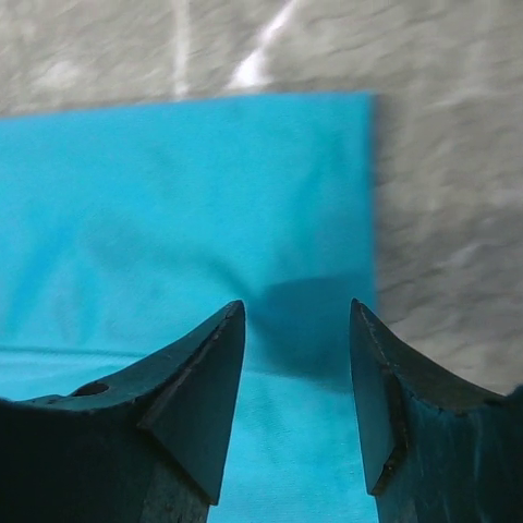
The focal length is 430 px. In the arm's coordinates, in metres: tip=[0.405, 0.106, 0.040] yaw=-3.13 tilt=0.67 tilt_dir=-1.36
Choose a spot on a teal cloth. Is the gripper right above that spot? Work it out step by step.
Teal cloth: at (111, 226)
Where the gripper would land: (307, 292)
Error right in the picture ~ -0.083 m
Error up in the picture ~ 0.025 m
Picture right, in the arm's axes = (cos(yaw), sin(yaw)) = (cos(-3.13), sin(-3.13)) = (-1.000, -0.012)
Picture up, in the arm's axes = (-sin(yaw), cos(yaw)) = (0.012, -1.000)
Move = error right * picture right + error up * picture up = -0.083 * (-1.000, -0.012) + 0.025 * (0.012, -1.000) = (0.083, -0.024) m
Goal = tip + move = (0.405, 0.106) + (0.083, -0.024) = (0.488, 0.082) m
Length of the move = sqrt(0.083**2 + (-0.024)**2) = 0.086 m
Lined up (within 0.02 m)? 0.086 >= 0.02, so no
